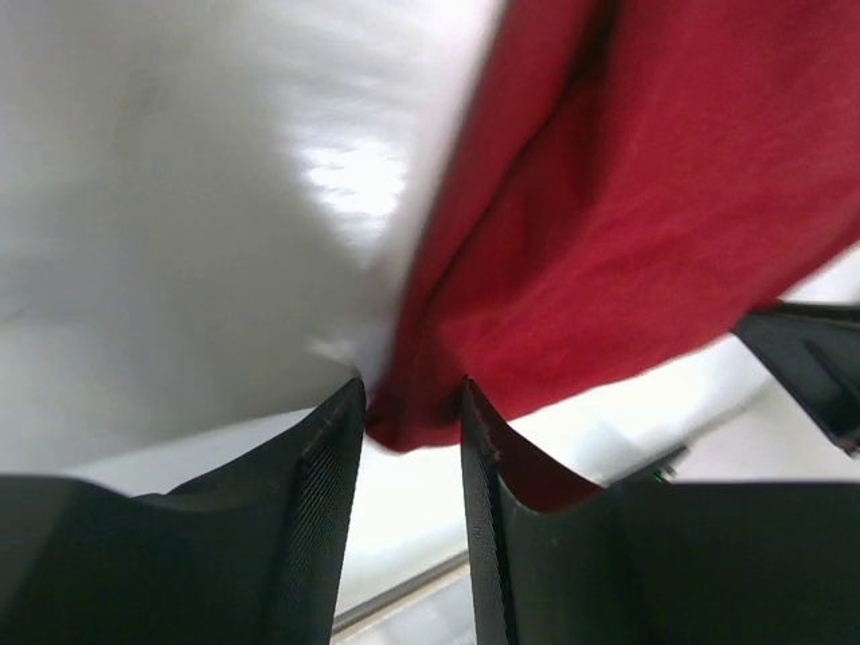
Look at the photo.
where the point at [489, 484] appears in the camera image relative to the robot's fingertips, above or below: below
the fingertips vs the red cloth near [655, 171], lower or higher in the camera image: lower
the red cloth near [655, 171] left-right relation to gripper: right
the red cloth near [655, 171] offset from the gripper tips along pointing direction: 4.1 centimeters
